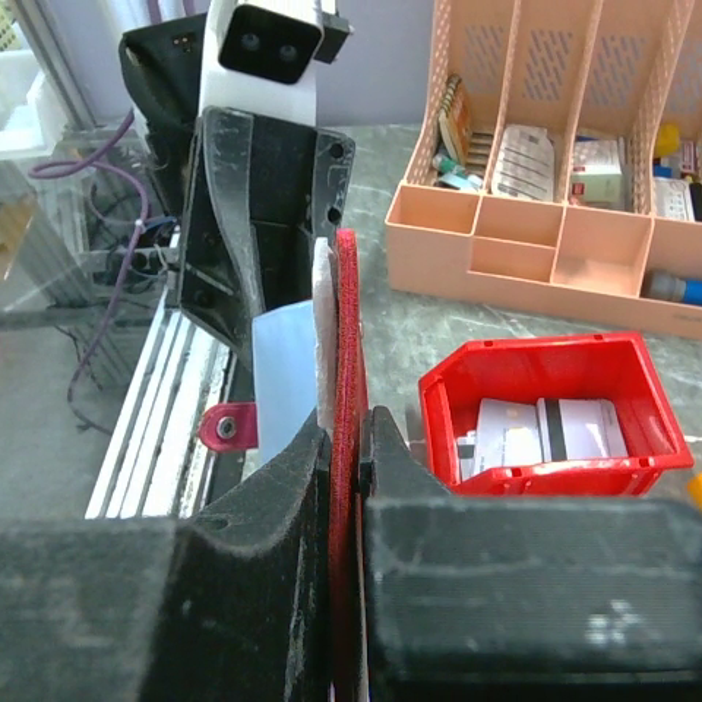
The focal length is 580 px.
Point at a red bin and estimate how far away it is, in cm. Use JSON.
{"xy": [594, 366], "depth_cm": 47.7}
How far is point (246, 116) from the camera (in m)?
0.265
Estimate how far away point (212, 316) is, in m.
0.281
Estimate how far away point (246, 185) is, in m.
0.262
